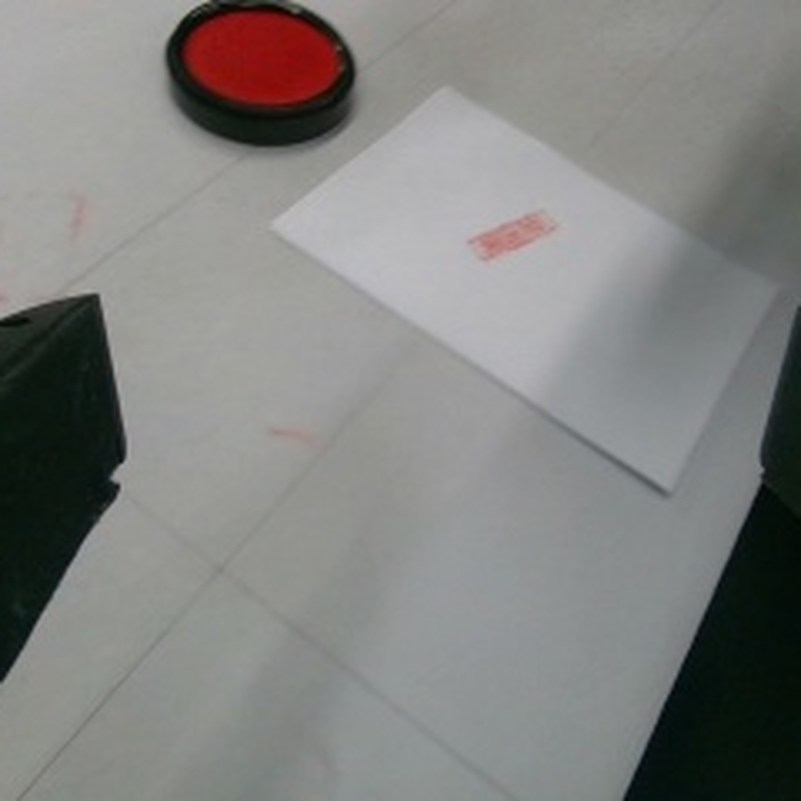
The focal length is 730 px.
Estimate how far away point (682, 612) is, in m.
0.192
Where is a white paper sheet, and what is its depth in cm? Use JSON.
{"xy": [518, 258], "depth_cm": 24.8}
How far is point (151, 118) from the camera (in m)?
0.256
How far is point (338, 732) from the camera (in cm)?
16.4
